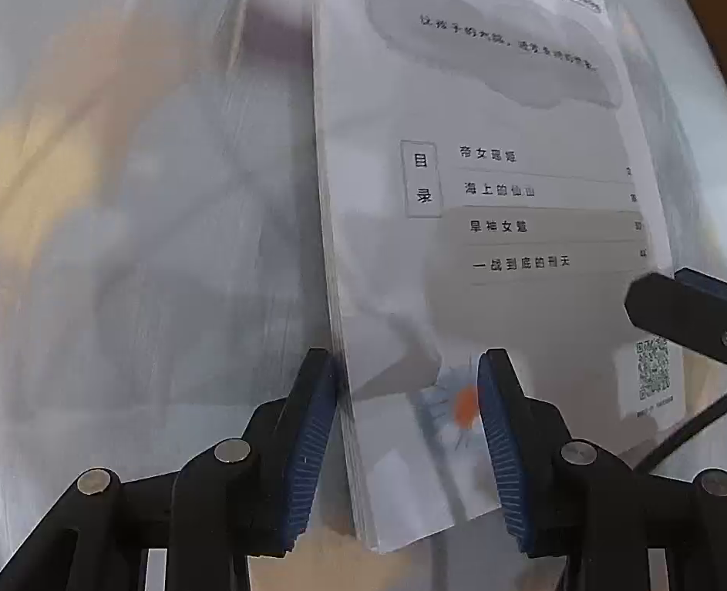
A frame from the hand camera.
Depth estimate for the surface at column 160, row 167, please. [metres]
0.127 m.
Find out if the surface at column 257, row 168 is farther than 0.075 m from the camera
(Y/N)
Y.
Looking at this photo, what's the depth of the surface at column 455, row 23 in metres?
0.163 m.
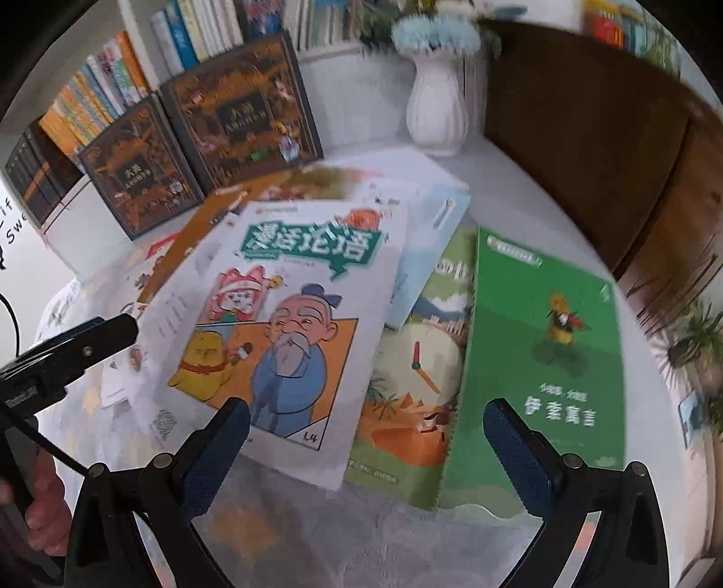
Depth estimate for the surface at column 340, row 528, please. [metres]
0.140 m.
Find out if the surface at column 509, row 314 is farther than 0.1 m from the camera
(Y/N)
Y.
Looking at this photo, what's the depth of the surface at column 509, row 191 in metres?
0.289 m.
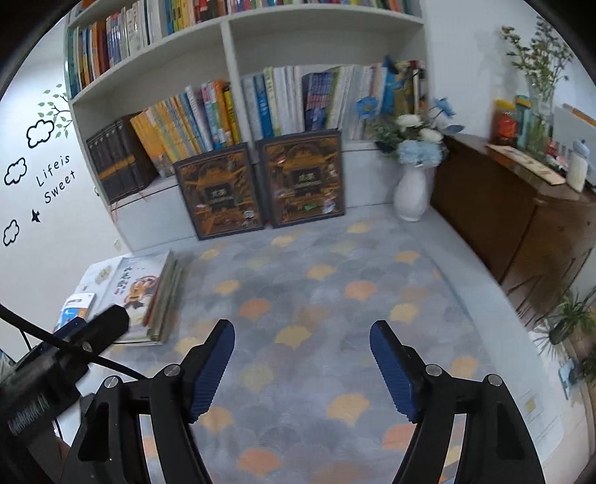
Depth estimate for the surface at column 343, row 106, please. [metres]
0.480 m.
Find out if the surface at column 270, row 266 is farther than 0.9 m from the camera
(Y/N)
N.
Looking at this photo, what's the depth of the surface at column 209, row 420 in metres?
0.259 m.
